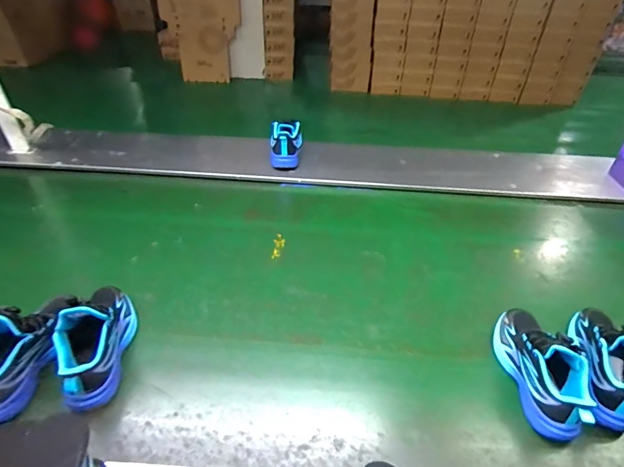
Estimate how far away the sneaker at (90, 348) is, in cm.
72.4
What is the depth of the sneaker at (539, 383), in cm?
73.0
